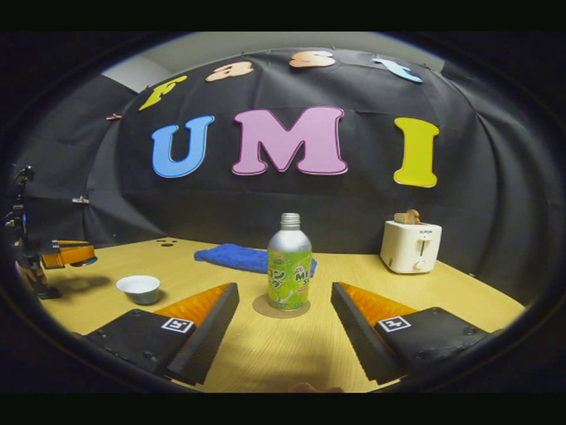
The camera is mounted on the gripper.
[request] How far is the surface at column 341, row 105 to the surface at column 203, row 159? Reply in plain English.
[reply] Somewhere around 535 mm.
[request] What's the distance to the surface at column 203, row 159 from the camera position? Reply in plain English.
[reply] It's 630 mm away.
[request] Are the camera and the surface at column 385, row 177 separated by more than 700 mm? Reply YES or NO.
[reply] NO
[request] Where along the depth axis is the surface at column 313, row 107, counting from the camera? Reply in plain English.
[reply] It's about 528 mm away.
[request] camera to the surface at column 226, row 292 distance pls
Reply in plain English.
[reply] The surface at column 226, row 292 sits about 123 mm away.
[request] how far is the surface at column 385, row 177 from the surface at column 226, row 292 in real life
Reply in plain English.
[reply] About 578 mm.
[request] Next: the surface at column 239, row 105 or the surface at column 407, row 316, which is closer to the camera? Reply in plain English.
[reply] I'd say the surface at column 407, row 316.
